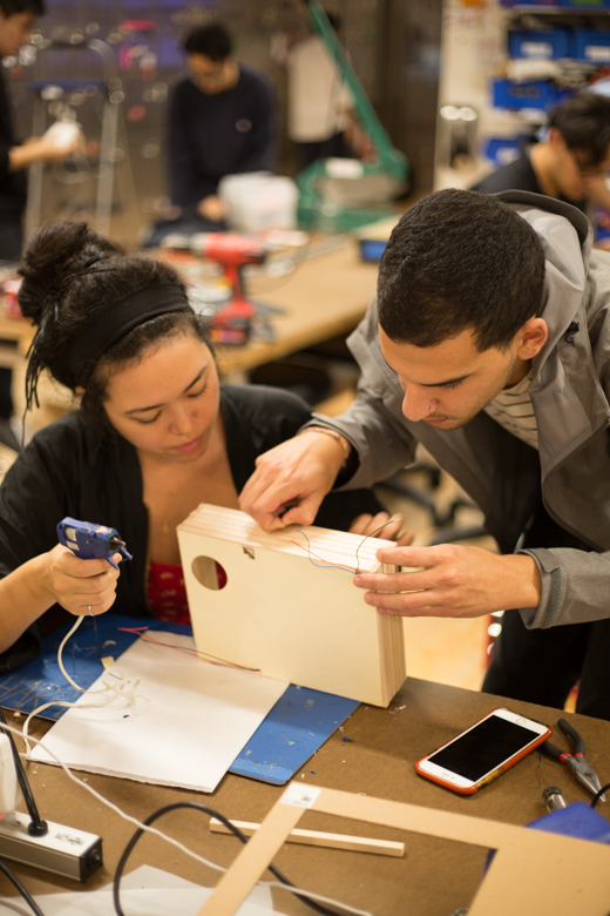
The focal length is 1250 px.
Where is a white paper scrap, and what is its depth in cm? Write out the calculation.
Location: (165, 720)
Edges: (32, 753), (283, 692)
Size in pixels = √((283 − 32)² + (753 − 692)²) = 258 px
Actual size ≈ 27.2 cm
Depth = focal length × actual size ÷ size in pixels = 1250 × 27.2 ÷ 258 = 131.8 cm
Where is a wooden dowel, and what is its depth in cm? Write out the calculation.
Location: (323, 839)
Edges: (210, 824), (402, 850)
Size in pixels = √((402 − 210)² + (850 − 824)²) = 194 px
Actual size ≈ 18.1 cm
Depth = focal length × actual size ÷ size in pixels = 1250 × 18.1 ÷ 194 = 116.6 cm
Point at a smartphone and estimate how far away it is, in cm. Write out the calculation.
Location: (482, 751)
Edges: (426, 778), (543, 725)
Size in pixels = √((543 − 426)² + (778 − 725)²) = 128 px
Actual size ≈ 12.8 cm
Depth = focal length × actual size ÷ size in pixels = 1250 × 12.8 ÷ 128 = 125.0 cm
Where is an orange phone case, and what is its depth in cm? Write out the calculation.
Location: (489, 774)
Edges: (426, 779), (551, 733)
Size in pixels = √((551 − 426)² + (779 − 733)²) = 133 px
Actual size ≈ 13.0 cm
Depth = focal length × actual size ÷ size in pixels = 1250 × 13.0 ÷ 133 = 122.2 cm
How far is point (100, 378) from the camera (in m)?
1.479
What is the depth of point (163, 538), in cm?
160.0
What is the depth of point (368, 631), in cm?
130.2
